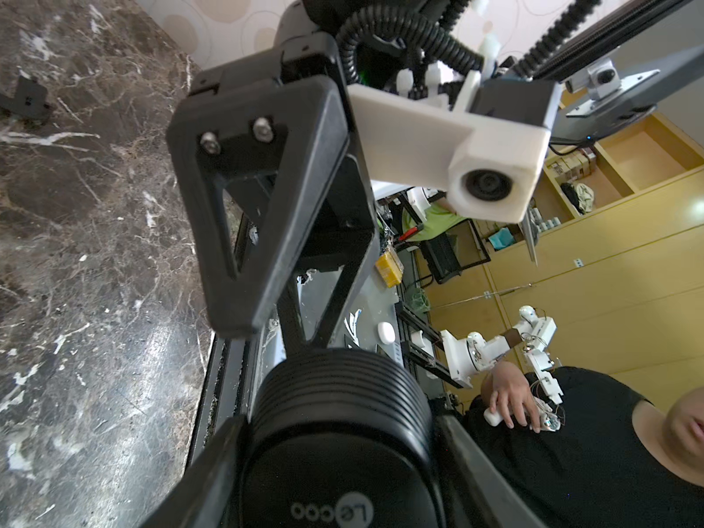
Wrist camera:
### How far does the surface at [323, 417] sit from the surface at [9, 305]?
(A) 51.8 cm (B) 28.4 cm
B

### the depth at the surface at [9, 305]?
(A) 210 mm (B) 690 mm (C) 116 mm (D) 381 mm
A

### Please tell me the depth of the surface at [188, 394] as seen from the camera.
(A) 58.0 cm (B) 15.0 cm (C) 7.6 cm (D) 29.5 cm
D

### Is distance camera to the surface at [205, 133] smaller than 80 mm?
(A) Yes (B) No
B

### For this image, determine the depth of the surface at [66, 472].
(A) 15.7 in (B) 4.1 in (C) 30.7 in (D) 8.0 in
D

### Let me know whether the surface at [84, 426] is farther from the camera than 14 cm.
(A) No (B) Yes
B

